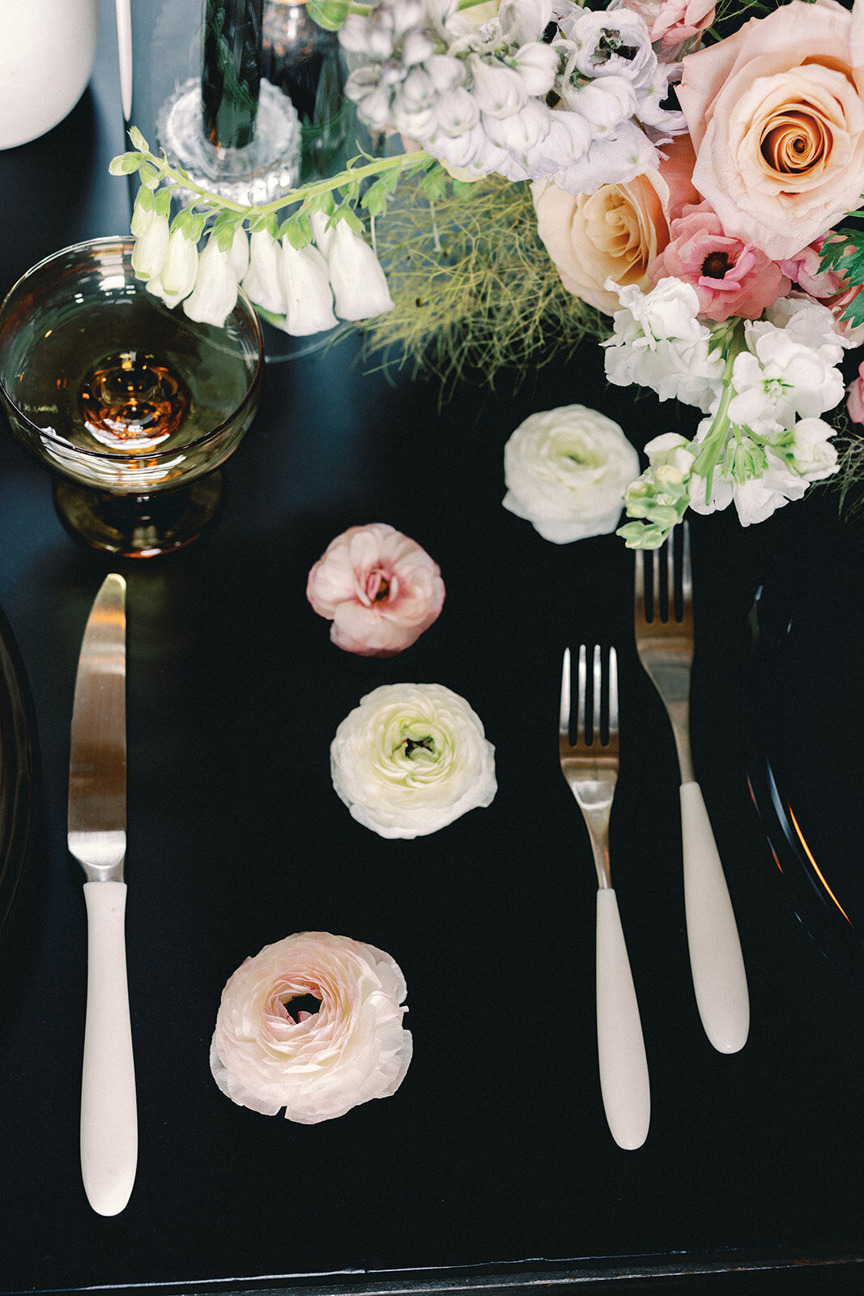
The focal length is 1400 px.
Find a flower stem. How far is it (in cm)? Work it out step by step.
Location: (291, 193)
Edges: (162, 178), (429, 159)
Apparent size = sqrt((429 - 162)^2 + (178 - 159)^2) = 268 px
True size: about 9.0 cm
Depth = focal length * true size / apparent size = 1400 * 9.0 / 268 = 47.0 cm
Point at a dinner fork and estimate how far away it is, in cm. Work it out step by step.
Location: (697, 826)
Edges: (658, 550), (728, 1051)
Apparent size = sqrt((728 - 658)^2 + (1051 - 550)^2) = 506 px
True size: about 20.5 cm
Depth = focal length * true size / apparent size = 1400 * 20.5 / 506 = 56.7 cm
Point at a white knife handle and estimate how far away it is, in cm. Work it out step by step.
Location: (108, 1056)
Edges: (105, 883), (110, 1215)
Apparent size = sqrt((110 - 105)^2 + (1215 - 883)^2) = 332 px
True size: about 12.2 cm
Depth = focal length * true size / apparent size = 1400 * 12.2 / 332 = 51.4 cm
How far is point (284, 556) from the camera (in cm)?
62.6
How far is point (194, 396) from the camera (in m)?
0.608
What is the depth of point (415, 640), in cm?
61.3
